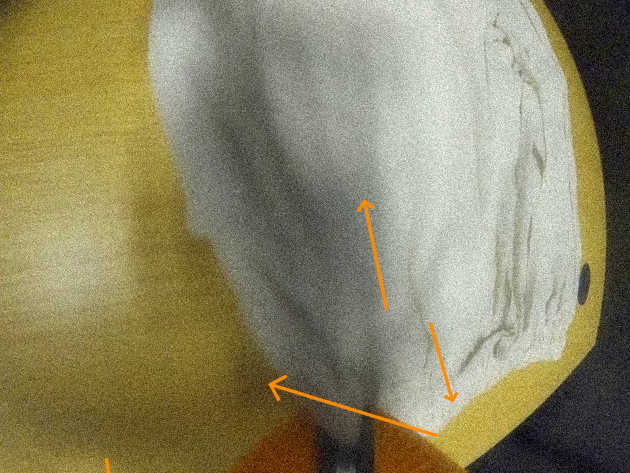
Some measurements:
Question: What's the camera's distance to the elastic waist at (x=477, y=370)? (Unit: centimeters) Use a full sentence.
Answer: The range from the camera to the elastic waist at (x=477, y=370) is 17.3 cm.

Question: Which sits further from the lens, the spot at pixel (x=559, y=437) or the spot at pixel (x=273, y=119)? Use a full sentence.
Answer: Between the spot at pixel (x=559, y=437) and the spot at pixel (x=273, y=119), the one that lies farther from the camera is the spot at pixel (x=559, y=437).

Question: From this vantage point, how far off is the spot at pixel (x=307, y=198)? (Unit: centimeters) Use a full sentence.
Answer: The range from the camera to the spot at pixel (x=307, y=198) is 11.9 cm.

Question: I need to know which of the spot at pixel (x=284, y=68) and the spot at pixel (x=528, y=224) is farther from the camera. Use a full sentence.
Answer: Of the spot at pixel (x=284, y=68) and the spot at pixel (x=528, y=224), the one sitting further away is the spot at pixel (x=528, y=224).

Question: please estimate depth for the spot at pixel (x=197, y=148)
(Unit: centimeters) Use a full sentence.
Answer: The distance between the camera and the spot at pixel (x=197, y=148) comes out to 10.1 cm.

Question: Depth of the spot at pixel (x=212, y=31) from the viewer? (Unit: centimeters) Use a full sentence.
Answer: The spot at pixel (x=212, y=31) is at a depth of 9.7 cm.

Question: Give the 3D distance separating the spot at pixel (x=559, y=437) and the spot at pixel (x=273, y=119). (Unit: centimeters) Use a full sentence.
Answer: The distance of the spot at pixel (x=559, y=437) from the spot at pixel (x=273, y=119) is about 70.0 cm.

